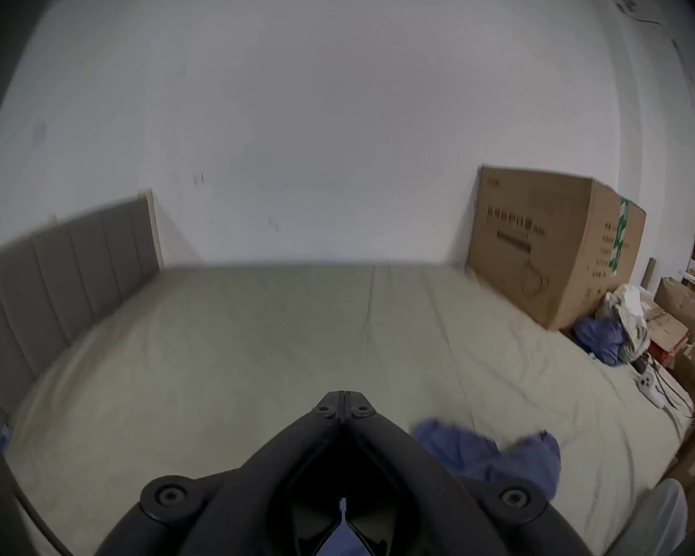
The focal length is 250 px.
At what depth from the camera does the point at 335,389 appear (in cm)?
44.5

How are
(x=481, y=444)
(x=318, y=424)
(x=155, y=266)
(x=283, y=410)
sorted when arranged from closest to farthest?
(x=318, y=424) < (x=481, y=444) < (x=283, y=410) < (x=155, y=266)

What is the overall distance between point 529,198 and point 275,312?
0.94 metres

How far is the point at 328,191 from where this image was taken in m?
1.01

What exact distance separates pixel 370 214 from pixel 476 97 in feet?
2.56

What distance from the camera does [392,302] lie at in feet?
2.54

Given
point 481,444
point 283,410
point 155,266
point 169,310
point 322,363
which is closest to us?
point 481,444

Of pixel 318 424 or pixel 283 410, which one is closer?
pixel 318 424

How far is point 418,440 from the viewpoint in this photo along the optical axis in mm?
330

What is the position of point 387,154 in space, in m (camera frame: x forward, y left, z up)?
(0.966, -0.169, 0.520)

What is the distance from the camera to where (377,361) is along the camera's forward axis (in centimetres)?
52.2

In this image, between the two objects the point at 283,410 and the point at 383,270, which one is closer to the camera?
the point at 283,410

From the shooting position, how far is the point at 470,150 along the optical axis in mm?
976

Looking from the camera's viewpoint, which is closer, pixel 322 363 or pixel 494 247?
pixel 322 363

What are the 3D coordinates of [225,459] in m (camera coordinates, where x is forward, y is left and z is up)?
(0.284, 0.185, -0.274)

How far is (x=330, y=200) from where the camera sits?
1.02 meters

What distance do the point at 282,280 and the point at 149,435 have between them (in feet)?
2.23

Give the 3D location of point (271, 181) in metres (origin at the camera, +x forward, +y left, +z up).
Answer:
(0.964, 0.314, 0.401)

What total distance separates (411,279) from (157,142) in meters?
1.27

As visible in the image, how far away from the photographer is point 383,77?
0.82 meters

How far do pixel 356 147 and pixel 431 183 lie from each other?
36.4 cm

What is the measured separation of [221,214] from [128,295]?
52.4 centimetres

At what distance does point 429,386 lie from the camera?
454mm
